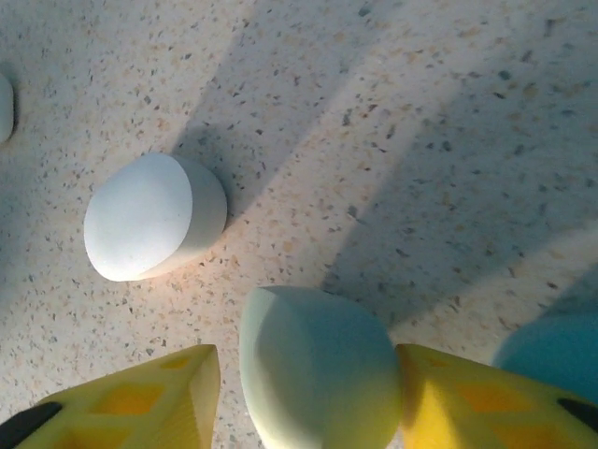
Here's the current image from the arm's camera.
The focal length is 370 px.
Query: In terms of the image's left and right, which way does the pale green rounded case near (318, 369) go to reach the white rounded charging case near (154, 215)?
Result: left
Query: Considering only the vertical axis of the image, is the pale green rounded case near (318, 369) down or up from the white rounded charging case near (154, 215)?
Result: down
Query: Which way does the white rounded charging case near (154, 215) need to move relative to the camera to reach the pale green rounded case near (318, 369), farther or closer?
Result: closer
